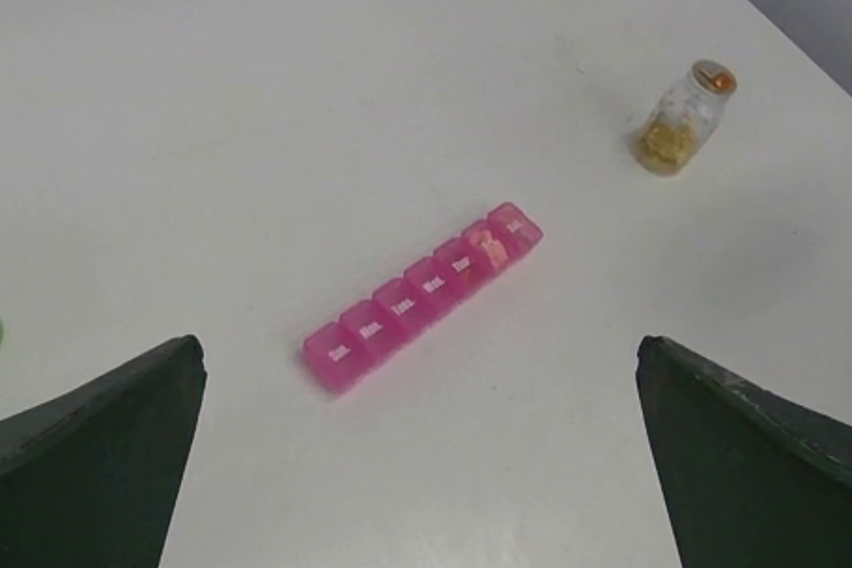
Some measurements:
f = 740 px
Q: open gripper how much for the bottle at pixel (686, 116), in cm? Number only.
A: 5.0
